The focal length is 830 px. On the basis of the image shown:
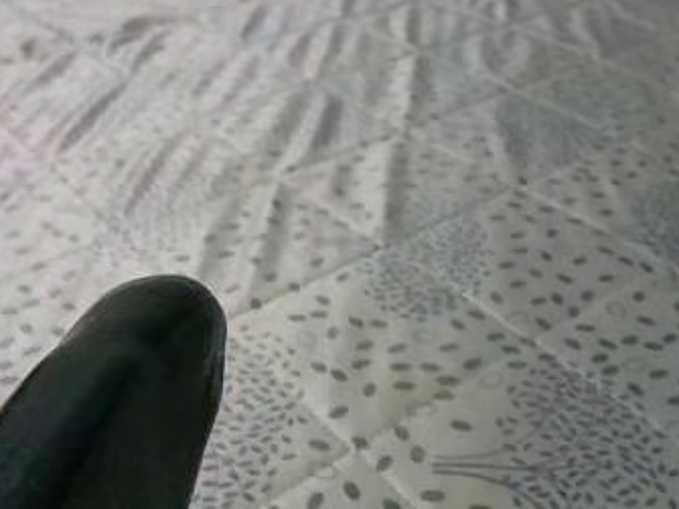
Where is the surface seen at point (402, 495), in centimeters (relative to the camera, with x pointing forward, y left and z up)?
(29.7, -2.3, -8.8)

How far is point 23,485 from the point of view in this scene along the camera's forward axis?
64mm

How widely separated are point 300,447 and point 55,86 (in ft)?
1.330

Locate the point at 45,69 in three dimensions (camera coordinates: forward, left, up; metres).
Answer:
(0.649, 0.217, 0.137)

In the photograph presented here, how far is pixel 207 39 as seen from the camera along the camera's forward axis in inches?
26.80

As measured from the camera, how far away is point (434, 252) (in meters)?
0.419

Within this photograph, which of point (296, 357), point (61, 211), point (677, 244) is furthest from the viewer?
point (61, 211)

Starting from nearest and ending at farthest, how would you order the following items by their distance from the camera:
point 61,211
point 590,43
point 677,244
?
point 677,244
point 61,211
point 590,43

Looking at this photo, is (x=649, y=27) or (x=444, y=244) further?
(x=649, y=27)

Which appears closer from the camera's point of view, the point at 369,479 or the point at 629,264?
the point at 369,479

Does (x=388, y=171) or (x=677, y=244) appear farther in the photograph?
(x=388, y=171)

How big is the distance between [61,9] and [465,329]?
0.554 m

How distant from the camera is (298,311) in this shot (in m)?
0.387

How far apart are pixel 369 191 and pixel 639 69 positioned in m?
0.265

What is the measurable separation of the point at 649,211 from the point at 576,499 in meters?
0.210

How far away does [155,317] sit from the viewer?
0.087 meters

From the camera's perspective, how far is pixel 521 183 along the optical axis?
474 mm

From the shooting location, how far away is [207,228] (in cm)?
45.2

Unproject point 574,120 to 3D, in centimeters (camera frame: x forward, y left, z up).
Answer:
(53.8, -15.7, 8.9)

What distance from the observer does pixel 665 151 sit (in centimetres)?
50.1

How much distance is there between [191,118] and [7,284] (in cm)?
18.8

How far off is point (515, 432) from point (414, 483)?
0.153 feet

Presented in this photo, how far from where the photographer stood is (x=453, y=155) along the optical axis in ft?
1.658
